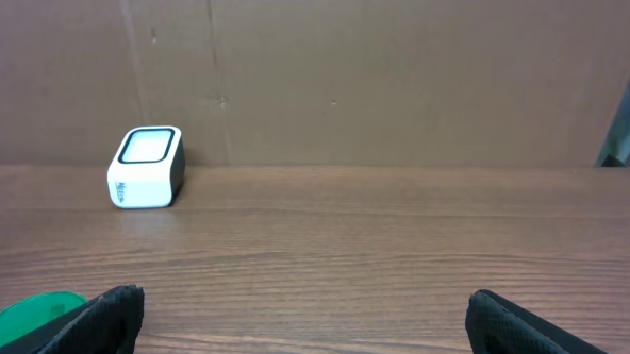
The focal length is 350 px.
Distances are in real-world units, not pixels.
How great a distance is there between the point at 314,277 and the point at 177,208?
24.7 cm

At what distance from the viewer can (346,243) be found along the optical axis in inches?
16.59

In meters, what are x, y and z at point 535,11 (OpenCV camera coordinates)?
(0.325, -0.245, 0.517)

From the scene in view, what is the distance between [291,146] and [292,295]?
1.079ft

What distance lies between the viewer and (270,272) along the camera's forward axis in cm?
37.4

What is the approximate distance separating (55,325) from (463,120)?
0.620 m

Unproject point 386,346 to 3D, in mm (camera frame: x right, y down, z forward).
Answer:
(61, 143, 292)

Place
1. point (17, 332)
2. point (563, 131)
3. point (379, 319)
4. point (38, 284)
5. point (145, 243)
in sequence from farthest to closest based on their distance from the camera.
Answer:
1. point (563, 131)
2. point (145, 243)
3. point (38, 284)
4. point (379, 319)
5. point (17, 332)

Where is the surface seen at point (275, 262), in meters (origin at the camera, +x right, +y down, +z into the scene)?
(-0.045, 0.096, 0.389)

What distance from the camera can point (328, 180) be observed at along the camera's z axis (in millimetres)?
584

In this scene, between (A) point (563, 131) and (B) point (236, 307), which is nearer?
(B) point (236, 307)

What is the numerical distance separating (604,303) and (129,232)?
535 mm

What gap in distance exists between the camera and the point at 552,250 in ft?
1.351

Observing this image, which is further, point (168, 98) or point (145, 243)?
point (168, 98)

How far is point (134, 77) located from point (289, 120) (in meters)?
0.276

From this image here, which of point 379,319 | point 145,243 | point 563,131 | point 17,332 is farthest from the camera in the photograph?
point 563,131

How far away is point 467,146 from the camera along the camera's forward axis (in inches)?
24.12

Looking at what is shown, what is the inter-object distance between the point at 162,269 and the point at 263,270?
0.373ft

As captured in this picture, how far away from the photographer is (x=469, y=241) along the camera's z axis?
16.75 inches

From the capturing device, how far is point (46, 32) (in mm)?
553

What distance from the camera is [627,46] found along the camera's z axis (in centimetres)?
53.4

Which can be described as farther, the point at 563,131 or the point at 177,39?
the point at 563,131

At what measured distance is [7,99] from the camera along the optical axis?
1.998ft
